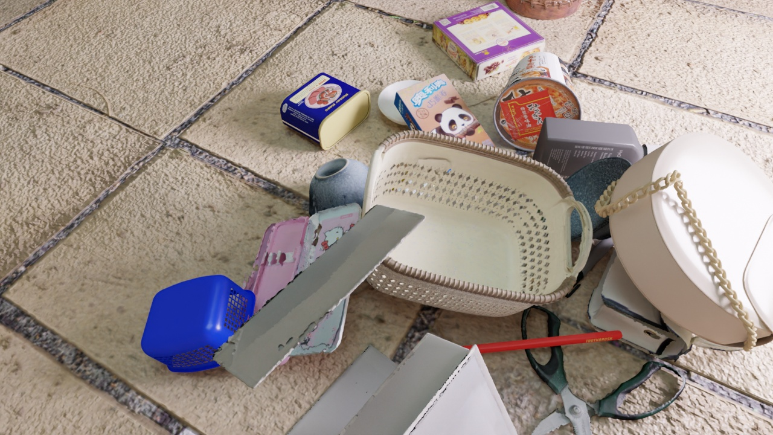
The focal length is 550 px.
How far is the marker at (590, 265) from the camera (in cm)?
70.7
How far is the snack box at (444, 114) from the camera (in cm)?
82.9
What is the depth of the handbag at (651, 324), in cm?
64.1
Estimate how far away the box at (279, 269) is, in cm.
65.4
